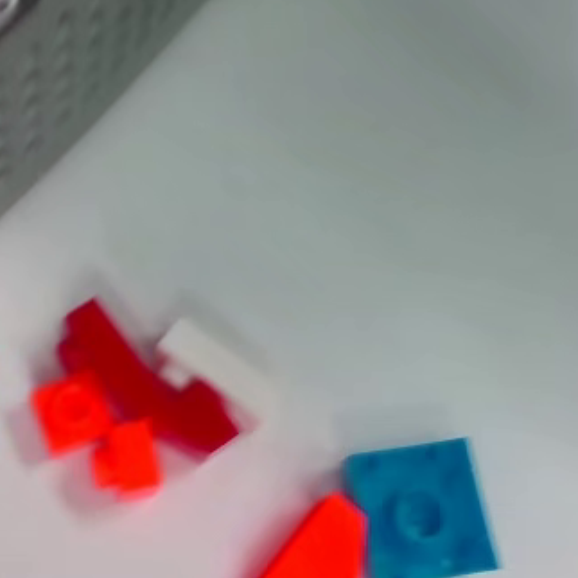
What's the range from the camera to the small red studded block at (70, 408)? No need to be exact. Approx. 25 cm.
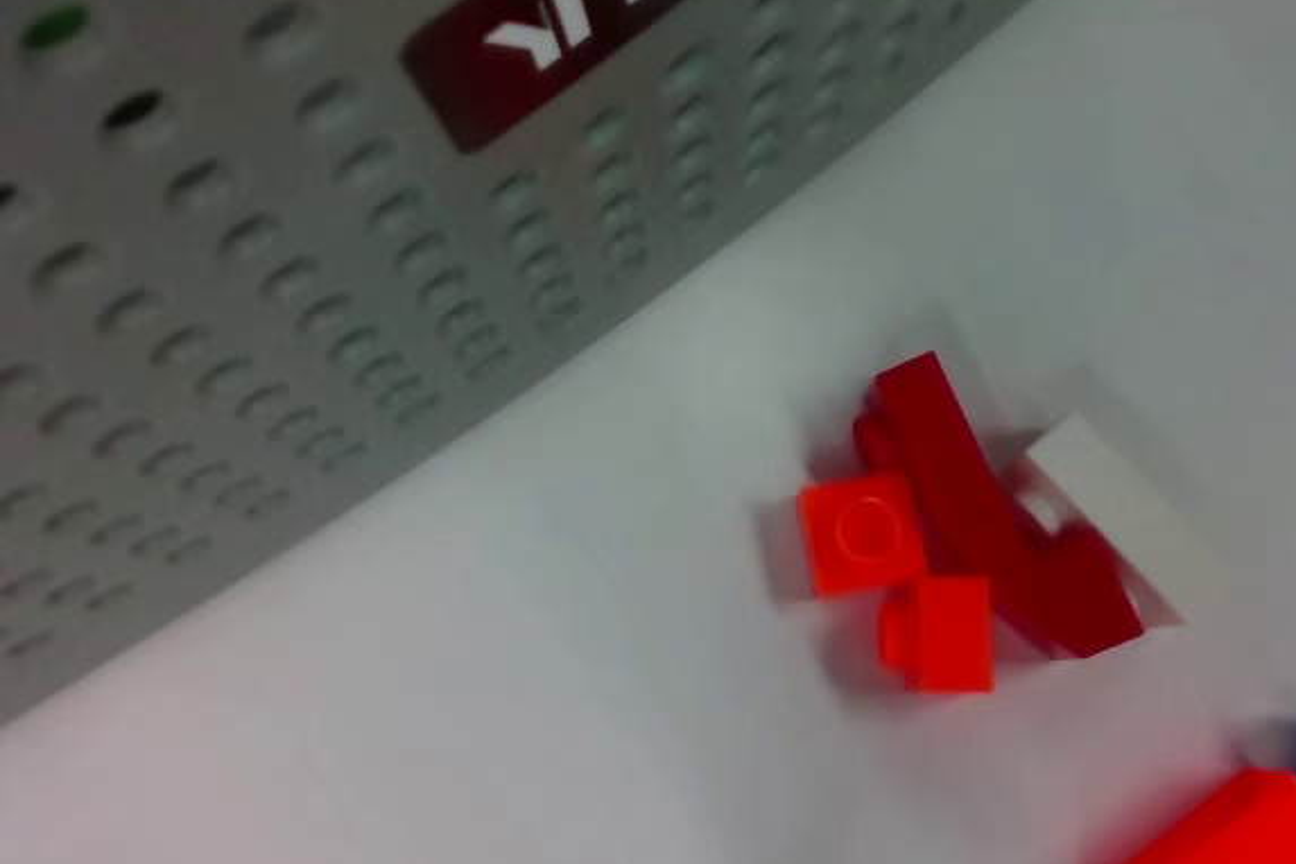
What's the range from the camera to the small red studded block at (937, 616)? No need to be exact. Approx. 18 cm.
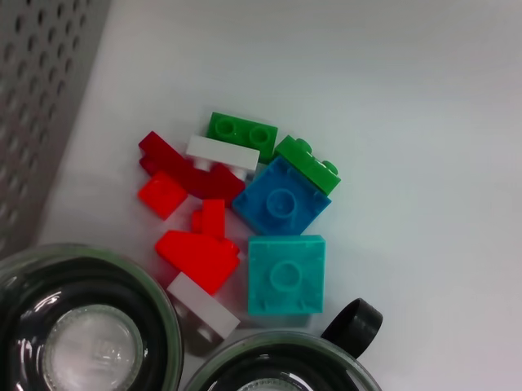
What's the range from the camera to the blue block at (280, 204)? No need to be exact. Approx. 22 cm.
